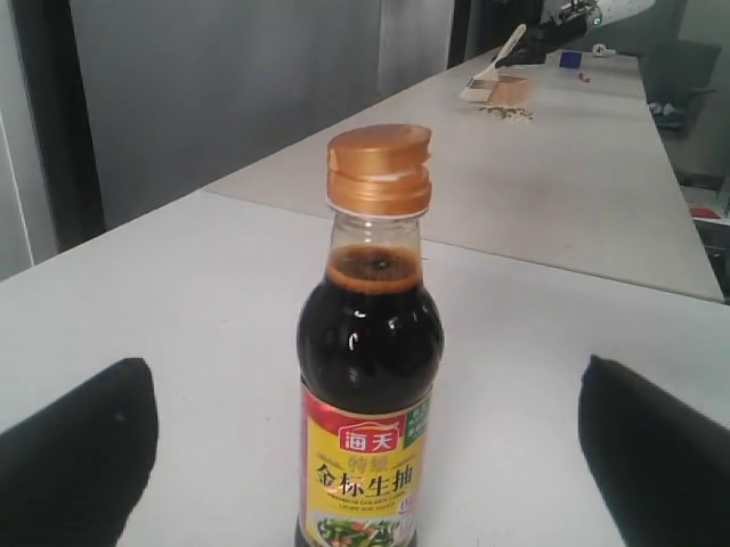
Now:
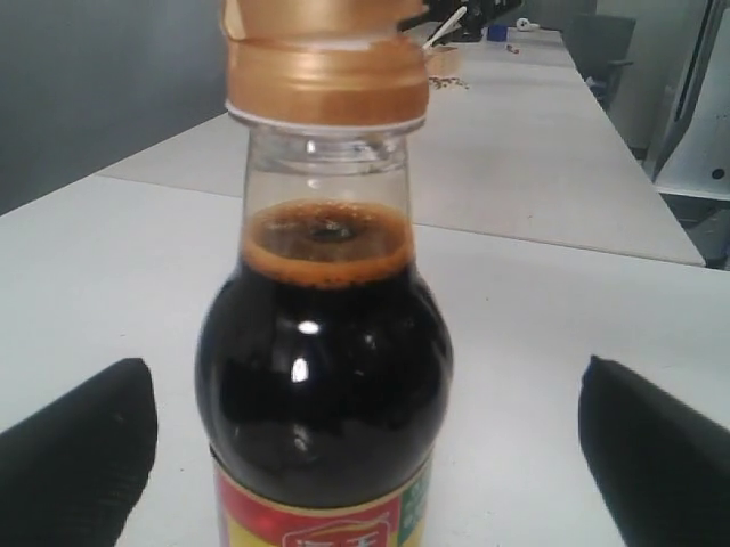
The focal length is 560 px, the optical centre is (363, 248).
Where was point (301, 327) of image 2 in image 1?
[356, 314]
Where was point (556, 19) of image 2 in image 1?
[635, 44]
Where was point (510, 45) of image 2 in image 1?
[582, 72]
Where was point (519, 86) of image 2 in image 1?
[584, 117]
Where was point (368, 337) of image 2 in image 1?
[390, 322]
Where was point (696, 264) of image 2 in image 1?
[716, 301]
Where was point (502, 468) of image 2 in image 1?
[505, 445]
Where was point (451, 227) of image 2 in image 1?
[495, 252]
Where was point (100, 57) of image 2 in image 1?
[204, 82]
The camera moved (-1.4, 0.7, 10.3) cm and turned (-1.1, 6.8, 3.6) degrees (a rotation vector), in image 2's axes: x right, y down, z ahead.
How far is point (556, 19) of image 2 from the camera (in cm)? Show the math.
Match in image 1: (635, 44)
Lens distortion: small
Corrected for the turn = (635, 44) rotated by (1.1, -6.8, -3.6) degrees = (546, 28)
Disparity in x = 546 - 556 = -10 px
Pixels from centre = 546 - 363 = 183 px
Depth = (focal length * move right - pixels from centre * move ahead) / disparity = (560 * (-1.4) - 183 * 10.3) / (-10) = (-784 - 1884.9) / (-10) = -2668.9 / (-10) = 266.9 cm
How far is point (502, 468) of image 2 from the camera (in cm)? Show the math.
Match in image 1: (505, 445)
Lens distortion: small
Corrected for the turn = (505, 445) rotated by (1.1, -6.8, -3.6) degrees = (447, 422)
Disparity in x = 447 - 502 = -55 px
Pixels from centre = 447 - 363 = 84 px
Depth = (focal length * move right - pixels from centre * move ahead) / disparity = (560 * (-1.4) - 84 * 10.3) / (-55) = (-784 - 865.2) / (-55) = -1649.2 / (-55) = 30.0 cm
